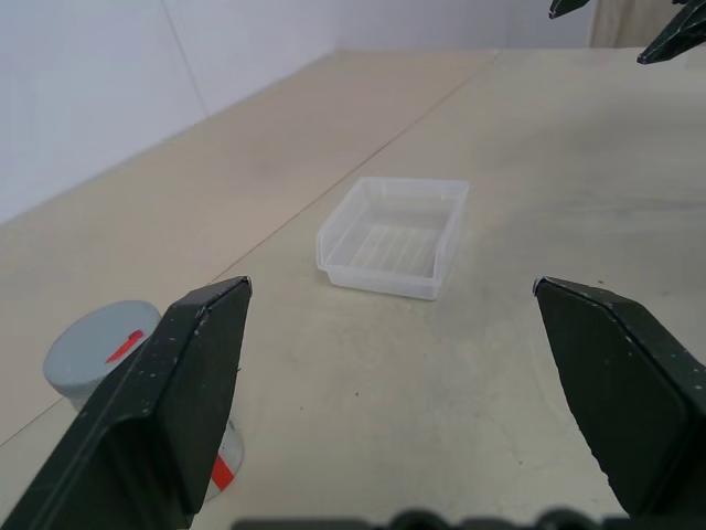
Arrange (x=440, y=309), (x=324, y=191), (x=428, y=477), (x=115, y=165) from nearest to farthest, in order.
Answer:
(x=428, y=477) < (x=440, y=309) < (x=324, y=191) < (x=115, y=165)

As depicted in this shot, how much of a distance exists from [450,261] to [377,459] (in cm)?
16.2

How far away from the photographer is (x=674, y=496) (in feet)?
0.209

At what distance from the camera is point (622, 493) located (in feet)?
0.240

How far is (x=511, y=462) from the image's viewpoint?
216mm

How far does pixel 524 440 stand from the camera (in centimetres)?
22.3

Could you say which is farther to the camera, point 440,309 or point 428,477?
point 440,309

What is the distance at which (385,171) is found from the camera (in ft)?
1.575

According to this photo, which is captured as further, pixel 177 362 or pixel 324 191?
pixel 324 191

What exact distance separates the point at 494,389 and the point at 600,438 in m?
0.179

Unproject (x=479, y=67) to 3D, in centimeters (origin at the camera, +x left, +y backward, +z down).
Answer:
(-20.2, -71.0, -32.3)

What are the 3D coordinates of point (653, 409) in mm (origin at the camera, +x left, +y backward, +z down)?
(-45, -65, 22)

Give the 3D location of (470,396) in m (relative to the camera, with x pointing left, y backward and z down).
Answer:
(-0.065, -0.248, 0.075)

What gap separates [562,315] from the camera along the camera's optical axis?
0.303 feet

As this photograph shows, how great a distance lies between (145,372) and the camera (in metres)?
0.063

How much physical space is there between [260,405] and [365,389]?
0.065m

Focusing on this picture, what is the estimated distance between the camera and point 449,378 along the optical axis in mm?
260

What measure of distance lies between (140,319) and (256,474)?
0.106 metres

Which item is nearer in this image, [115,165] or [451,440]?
[451,440]

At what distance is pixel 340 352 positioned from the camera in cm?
28.7

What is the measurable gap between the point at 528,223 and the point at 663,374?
0.320 metres

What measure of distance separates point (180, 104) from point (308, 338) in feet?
1.985

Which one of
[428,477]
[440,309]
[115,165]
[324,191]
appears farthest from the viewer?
[115,165]
